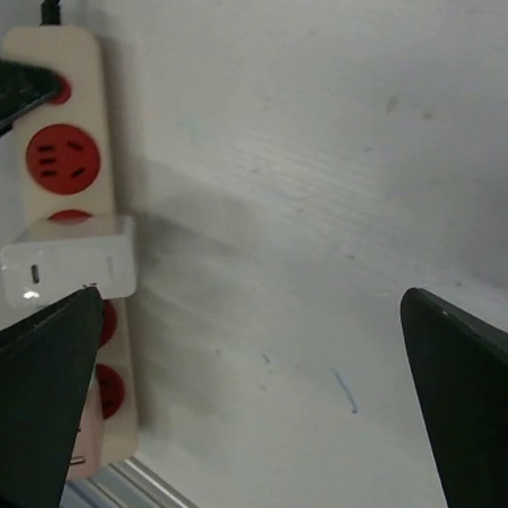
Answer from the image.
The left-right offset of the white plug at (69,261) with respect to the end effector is 8.0 centimetres left.
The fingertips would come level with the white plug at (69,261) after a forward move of 5.5 centimetres.
